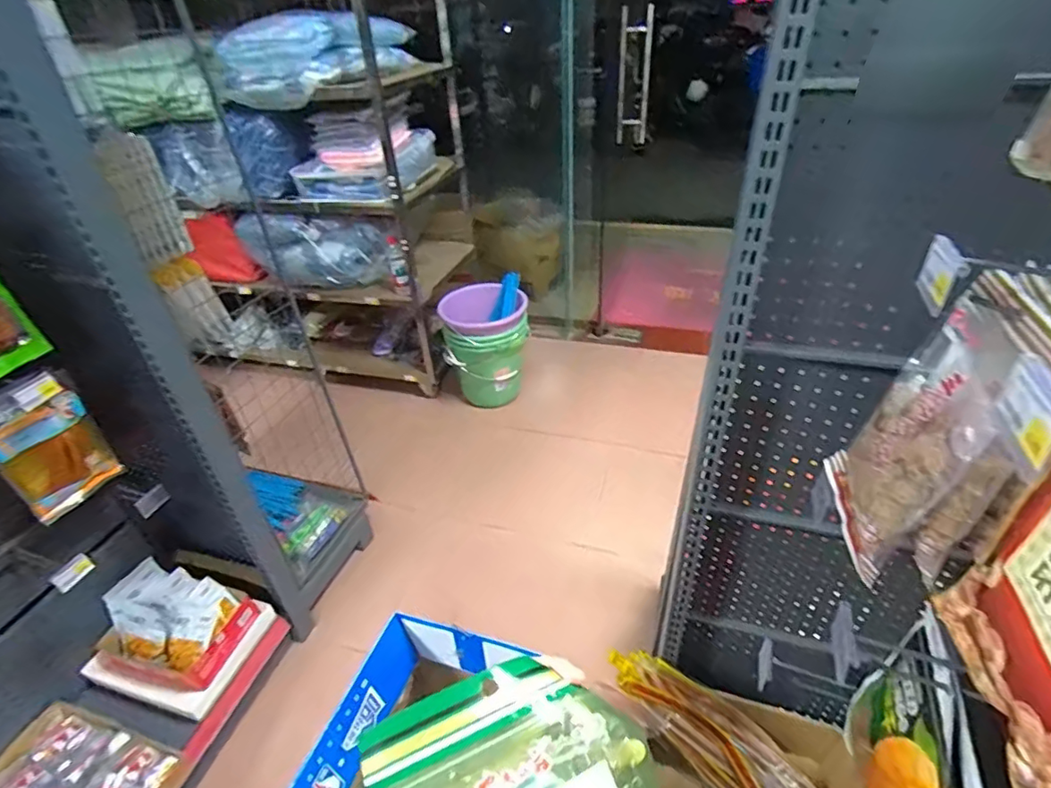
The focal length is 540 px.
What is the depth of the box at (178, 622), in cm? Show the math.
Opposite edges: (103, 597), (250, 654)
Physical span: about 37.5 cm
Apparent span = sqrt((250 - 103)^2 + (654 - 597)^2) = 158 px
Distance = focal length * physical span / apparent span = 540 * 37.5 / 158 = 128.2 cm
